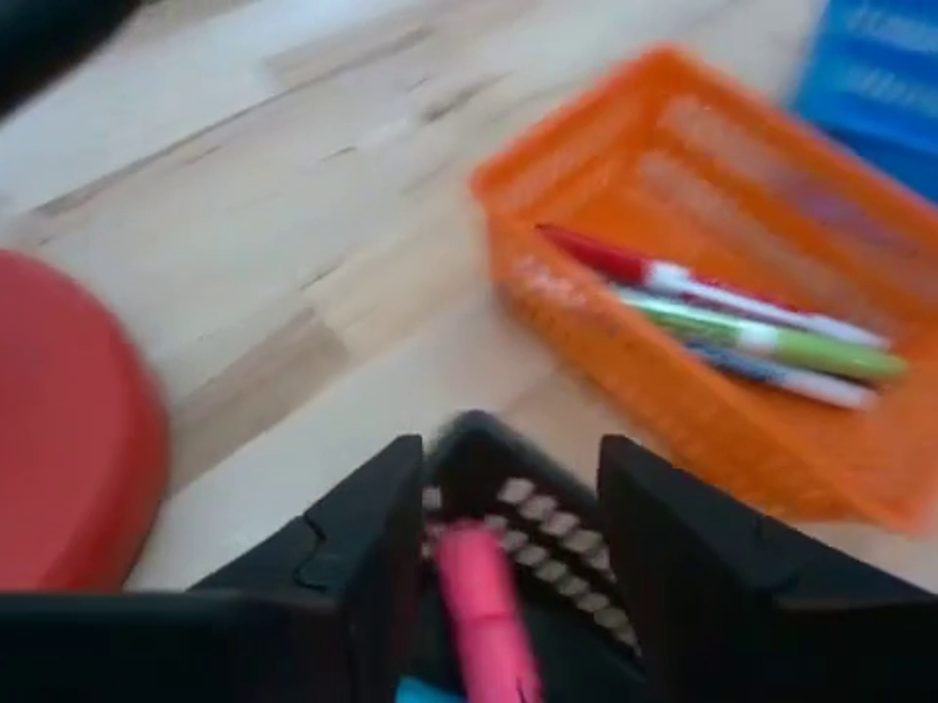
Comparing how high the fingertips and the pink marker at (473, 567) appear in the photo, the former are higher.
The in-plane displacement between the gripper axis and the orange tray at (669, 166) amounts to 7.5 cm right and 4.1 cm up.
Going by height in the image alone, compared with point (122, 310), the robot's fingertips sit lower.
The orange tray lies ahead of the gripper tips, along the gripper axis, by 17.2 cm.
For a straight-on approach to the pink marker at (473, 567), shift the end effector 0.6 cm left and 4.9 cm down.
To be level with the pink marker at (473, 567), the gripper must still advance 3.6 cm.
